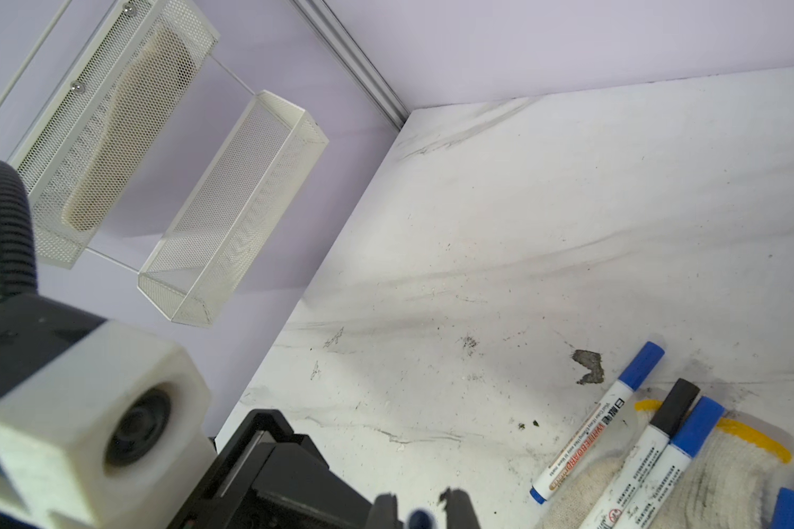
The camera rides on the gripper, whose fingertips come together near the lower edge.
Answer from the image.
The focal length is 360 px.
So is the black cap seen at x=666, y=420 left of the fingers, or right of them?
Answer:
right
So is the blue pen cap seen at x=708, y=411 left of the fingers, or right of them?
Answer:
right
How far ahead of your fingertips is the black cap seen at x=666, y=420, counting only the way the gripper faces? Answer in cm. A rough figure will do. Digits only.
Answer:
11
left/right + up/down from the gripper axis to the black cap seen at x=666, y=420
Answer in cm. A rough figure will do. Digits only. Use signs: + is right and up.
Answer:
16, -7
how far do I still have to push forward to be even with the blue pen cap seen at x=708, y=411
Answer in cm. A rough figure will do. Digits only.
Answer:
10
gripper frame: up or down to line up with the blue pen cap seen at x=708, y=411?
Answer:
down
